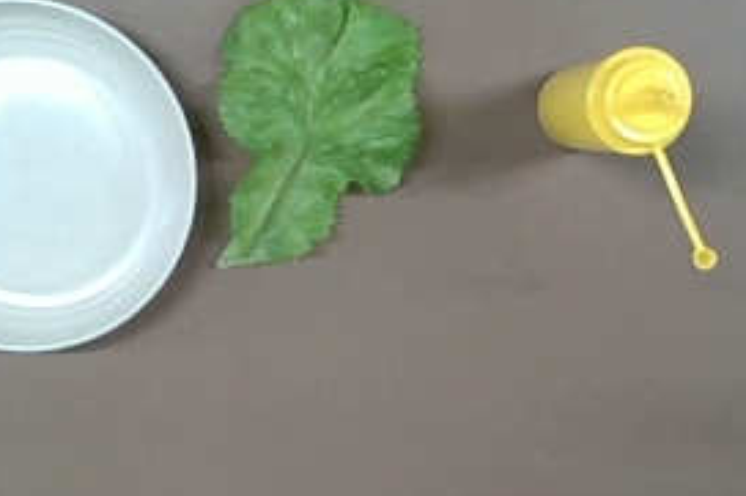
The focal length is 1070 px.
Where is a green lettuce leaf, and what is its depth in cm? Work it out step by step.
Position in the image: (319, 58)
Edge pixels: (226, 127), (418, 127)
Apparent size = 418 - 226 = 192 px
Physical size: about 10.8 cm
Depth = focal length * physical size / apparent size = 1070 * 10.8 / 192 = 60.2 cm
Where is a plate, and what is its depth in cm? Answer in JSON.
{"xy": [15, 146], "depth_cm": 61.0}
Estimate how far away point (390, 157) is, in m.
0.596
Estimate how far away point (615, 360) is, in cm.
63.4
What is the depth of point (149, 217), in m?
0.609
